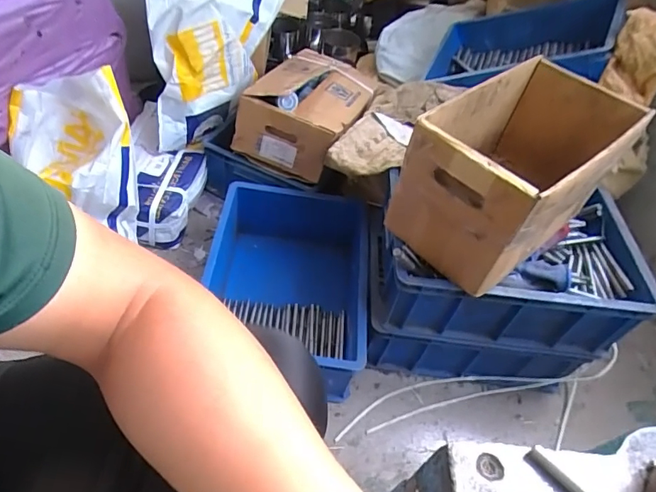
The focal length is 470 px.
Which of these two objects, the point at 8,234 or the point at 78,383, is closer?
the point at 8,234

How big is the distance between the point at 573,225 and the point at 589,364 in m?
0.243

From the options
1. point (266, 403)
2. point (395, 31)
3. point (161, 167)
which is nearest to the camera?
point (266, 403)

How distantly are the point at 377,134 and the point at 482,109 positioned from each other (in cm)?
24.2

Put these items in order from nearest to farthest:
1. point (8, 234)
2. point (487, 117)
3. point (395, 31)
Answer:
point (8, 234)
point (487, 117)
point (395, 31)

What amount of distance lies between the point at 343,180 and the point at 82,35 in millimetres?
597

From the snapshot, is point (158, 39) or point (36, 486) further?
point (158, 39)

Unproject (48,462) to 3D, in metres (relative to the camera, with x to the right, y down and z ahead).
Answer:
(-0.227, 0.176, 0.364)

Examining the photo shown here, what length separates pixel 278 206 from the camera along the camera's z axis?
40.05 inches

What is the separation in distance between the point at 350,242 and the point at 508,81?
1.334ft

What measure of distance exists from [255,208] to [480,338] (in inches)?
20.53

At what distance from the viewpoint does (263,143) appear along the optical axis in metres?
0.997

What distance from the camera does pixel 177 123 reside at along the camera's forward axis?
102.5 centimetres

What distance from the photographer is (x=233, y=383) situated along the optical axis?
285mm

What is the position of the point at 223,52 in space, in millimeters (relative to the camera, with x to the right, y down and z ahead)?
(-223, -411, 989)

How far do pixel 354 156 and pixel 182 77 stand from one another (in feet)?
1.337

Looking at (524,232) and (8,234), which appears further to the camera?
(524,232)

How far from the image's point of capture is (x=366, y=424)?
84.1 centimetres

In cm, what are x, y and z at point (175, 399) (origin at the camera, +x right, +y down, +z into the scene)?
(-9.2, 9.2, 27.8)

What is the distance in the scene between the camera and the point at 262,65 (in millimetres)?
1217

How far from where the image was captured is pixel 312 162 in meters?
0.978

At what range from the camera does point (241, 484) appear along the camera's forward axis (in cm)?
26.1

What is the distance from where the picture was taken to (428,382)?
0.920 m
